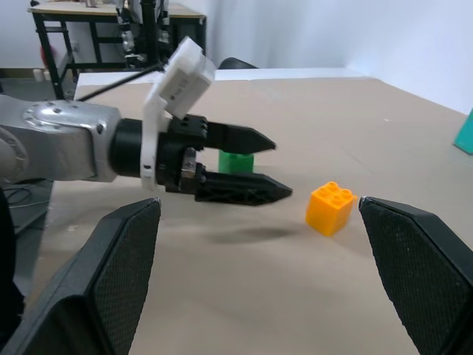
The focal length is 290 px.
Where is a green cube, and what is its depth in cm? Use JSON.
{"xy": [232, 163], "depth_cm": 30.8}
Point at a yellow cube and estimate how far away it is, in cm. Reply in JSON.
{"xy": [329, 208], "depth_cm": 26.5}
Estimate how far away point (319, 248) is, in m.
0.271
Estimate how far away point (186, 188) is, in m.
0.232
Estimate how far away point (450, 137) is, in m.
0.514
